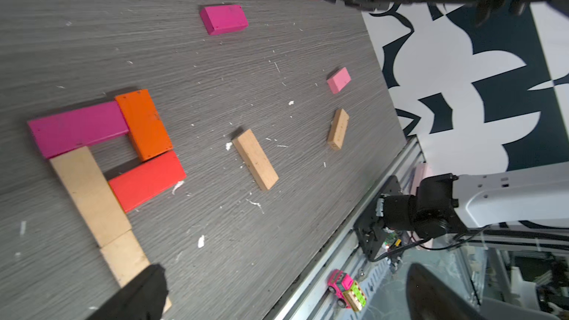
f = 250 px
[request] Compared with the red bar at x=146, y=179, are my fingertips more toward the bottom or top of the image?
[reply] bottom
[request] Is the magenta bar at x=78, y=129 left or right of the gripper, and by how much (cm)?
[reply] left: 16.5cm
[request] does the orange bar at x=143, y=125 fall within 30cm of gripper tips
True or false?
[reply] true
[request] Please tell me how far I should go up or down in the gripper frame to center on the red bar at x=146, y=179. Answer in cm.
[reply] down: 4.7cm
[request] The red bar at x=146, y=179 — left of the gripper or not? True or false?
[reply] true
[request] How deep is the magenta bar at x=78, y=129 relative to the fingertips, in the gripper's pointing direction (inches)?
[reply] approximately 4.8in
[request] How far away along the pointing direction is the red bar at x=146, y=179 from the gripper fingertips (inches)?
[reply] approximately 4.9in
